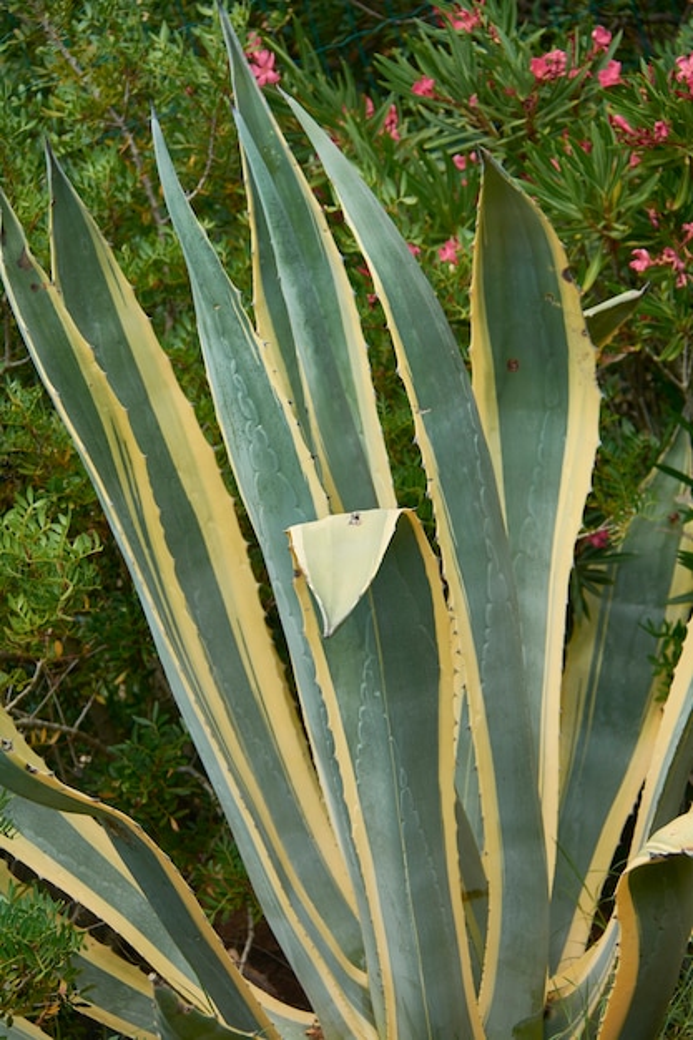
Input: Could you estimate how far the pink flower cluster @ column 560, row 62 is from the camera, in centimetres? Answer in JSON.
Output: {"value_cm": 352.3}
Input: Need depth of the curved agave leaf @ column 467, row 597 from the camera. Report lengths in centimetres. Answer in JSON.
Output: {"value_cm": 272.4}
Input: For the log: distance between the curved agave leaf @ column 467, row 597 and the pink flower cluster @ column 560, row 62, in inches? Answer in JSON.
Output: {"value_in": 44.7}
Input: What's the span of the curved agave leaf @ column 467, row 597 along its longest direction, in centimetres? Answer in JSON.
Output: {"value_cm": 113.1}
